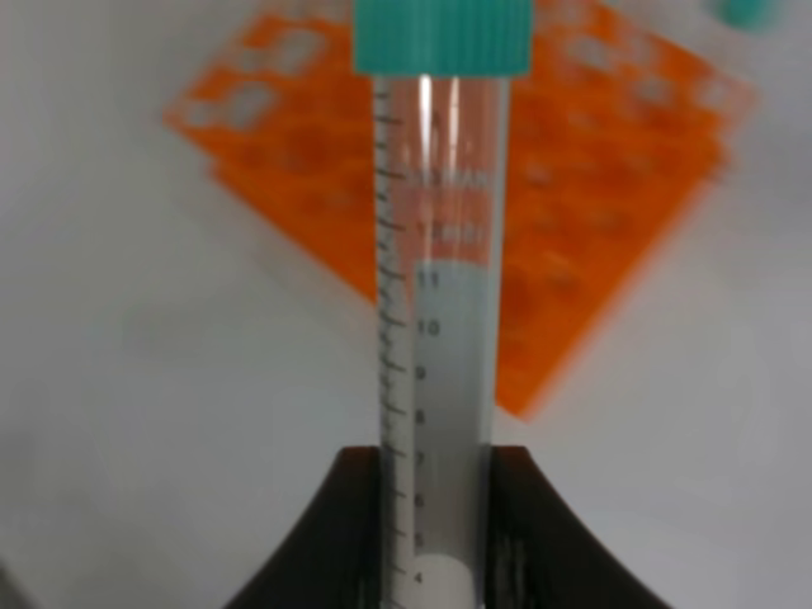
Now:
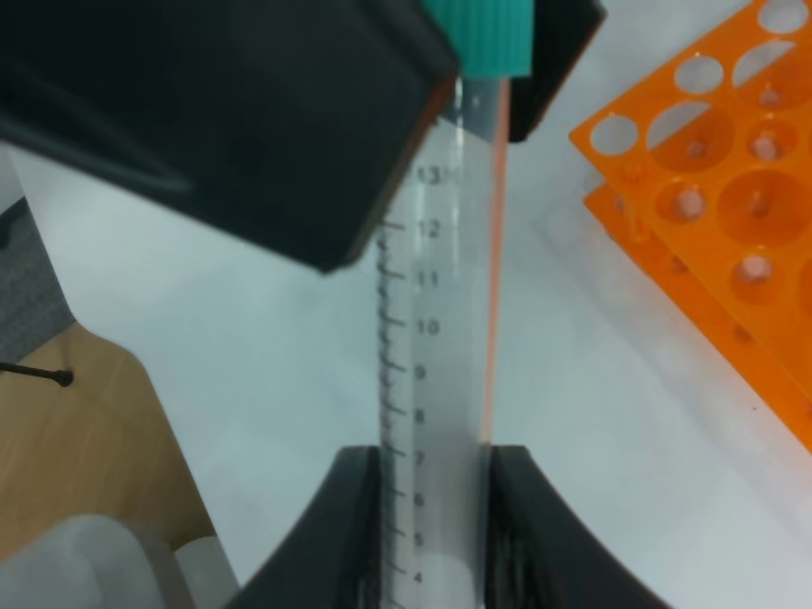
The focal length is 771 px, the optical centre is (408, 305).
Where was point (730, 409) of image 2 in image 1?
[349, 311]
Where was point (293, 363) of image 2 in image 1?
[5, 360]
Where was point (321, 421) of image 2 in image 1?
[38, 402]
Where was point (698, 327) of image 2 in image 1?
[317, 258]
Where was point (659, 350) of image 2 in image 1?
[296, 281]
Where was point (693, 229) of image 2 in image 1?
[273, 179]
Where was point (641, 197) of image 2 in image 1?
[237, 163]
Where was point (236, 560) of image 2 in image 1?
out of view
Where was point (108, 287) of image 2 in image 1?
out of view
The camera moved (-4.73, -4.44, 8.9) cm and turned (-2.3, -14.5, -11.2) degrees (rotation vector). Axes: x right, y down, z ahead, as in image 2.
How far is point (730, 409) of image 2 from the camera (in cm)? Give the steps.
Match in image 1: (349, 311)
Lens distortion: small
Corrected for the turn = (349, 311) rotated by (2.3, 14.5, 11.2) degrees = (547, 288)
Disparity in x = 547 − 730 = -183 px
Pixels from centre = 547 − 408 = 139 px
Depth = (focal length × move right − pixels from centre × move ahead) / disparity = (771 × (-4.73) − 139 × 8.9) / (-183) = (-3646.83 − 1237.1) / (-183) = -4883.93 / (-183) = 26.7 cm
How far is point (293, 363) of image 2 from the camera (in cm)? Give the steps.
Match in image 1: (5, 360)
Lens distortion: small
Corrected for the turn = (5, 360) rotated by (2.3, 14.5, 11.2) degrees = (228, 271)
Disparity in y = 271 − 363 = -92 px
Pixels from centre = 271 − 305 = -34 px
Depth = (focal length × move down − pixels from centre × move ahead) / disparity = (771 × (-4.44) − (-34) × 8.9) / (-92) = (-3423.24 − (-302.6)) / (-92) = -3120.64 / (-92) = 33.9 cm
